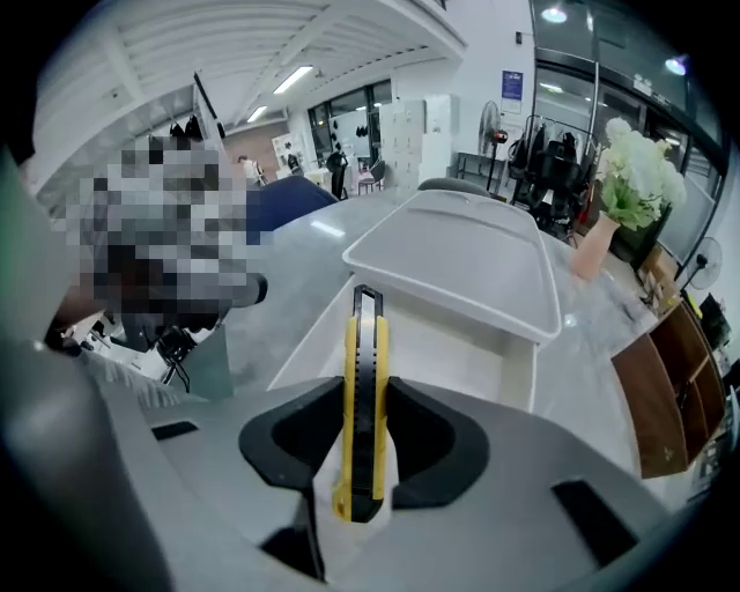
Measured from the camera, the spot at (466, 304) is 118 mm away.
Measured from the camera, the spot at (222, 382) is 170 mm away.
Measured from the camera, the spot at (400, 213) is 227 mm away.
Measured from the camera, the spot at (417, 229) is 193 mm away.
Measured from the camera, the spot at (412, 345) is 175 mm away.
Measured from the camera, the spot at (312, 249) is 347 mm away.
